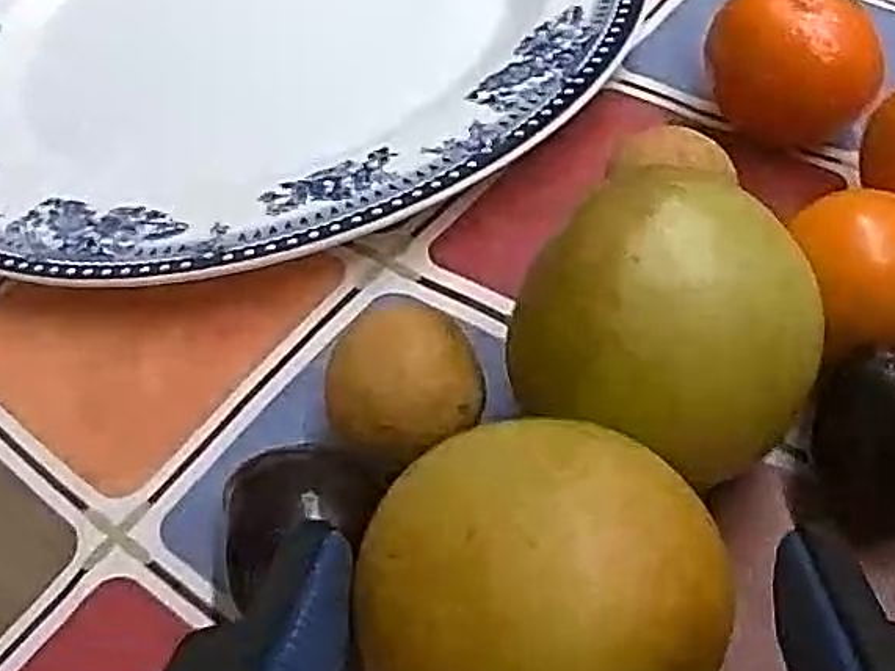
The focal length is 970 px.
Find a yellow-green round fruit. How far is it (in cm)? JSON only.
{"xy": [543, 579], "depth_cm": 10.4}
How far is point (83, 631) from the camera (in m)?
0.141
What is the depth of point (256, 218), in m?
0.189
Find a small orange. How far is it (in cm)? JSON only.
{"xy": [795, 55], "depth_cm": 19.5}
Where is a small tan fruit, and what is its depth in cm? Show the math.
Location: (403, 389)
Endpoints: (327, 419), (468, 339)
Apparent size = √((468 - 327)² + (419 - 339)²) = 162 px
True size ≈ 2.6 cm
Depth = focal length · true size / apparent size = 970 · 2.6 / 162 = 15.6 cm
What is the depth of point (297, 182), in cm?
19.9
